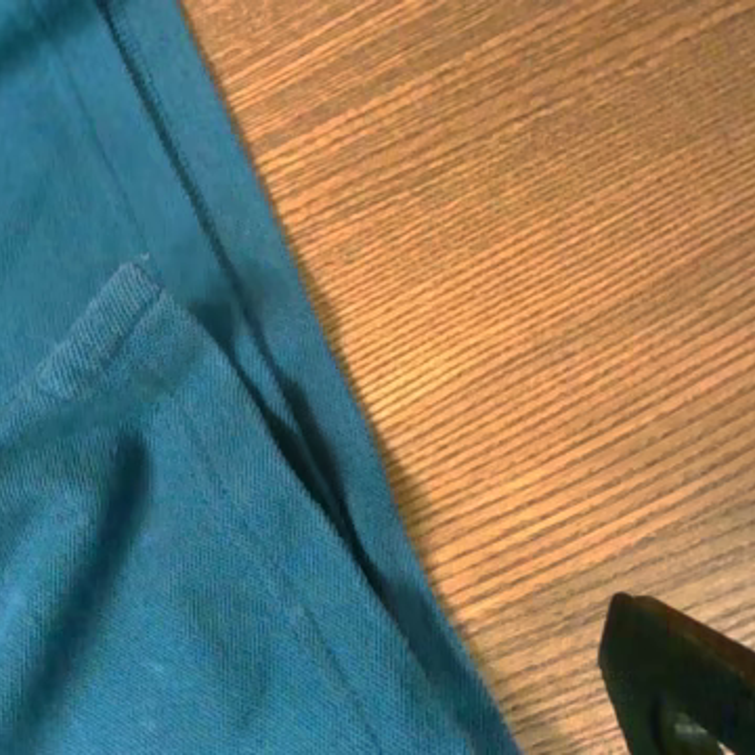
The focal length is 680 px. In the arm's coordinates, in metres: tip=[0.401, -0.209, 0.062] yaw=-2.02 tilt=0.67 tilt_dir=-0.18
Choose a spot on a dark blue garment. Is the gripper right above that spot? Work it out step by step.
Dark blue garment: pixel (110, 475)
Where the gripper would land: (351, 581)
Gap right in the image ~ -0.065 m
Gap up in the image ~ 0.025 m
Image right, in the arm's axes = (cos(yaw), sin(yaw)) = (cos(-2.02), sin(-2.02)) = (-0.434, -0.901)
Image up, in the arm's axes = (-sin(yaw), cos(yaw)) = (0.901, -0.434)
Move = gap right * image right + gap up * image up = -0.065 * (-0.434, -0.901) + 0.025 * (0.901, -0.434) = (0.051, 0.048) m
Goal = tip + move = (0.401, -0.209) + (0.051, 0.048) = (0.452, -0.161) m
Distance to move = sqrt(0.051**2 + 0.048**2) = 0.070 m
Lined up (within 0.02 m)? 0.070 >= 0.02, so no
